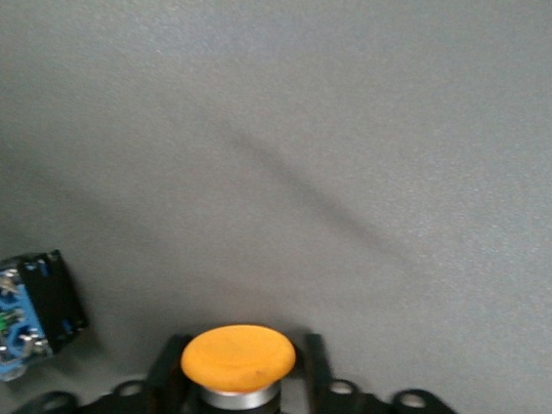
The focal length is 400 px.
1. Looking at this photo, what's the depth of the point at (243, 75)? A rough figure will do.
Roughly 6 in from the viewpoint.
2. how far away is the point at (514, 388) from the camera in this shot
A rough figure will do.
6 in or so.
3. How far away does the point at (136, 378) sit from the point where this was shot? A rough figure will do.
I'd say 6 in.
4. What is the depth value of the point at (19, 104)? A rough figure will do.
Estimated at 6 in.
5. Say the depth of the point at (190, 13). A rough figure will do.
The point at (190, 13) sits about 6 in away.
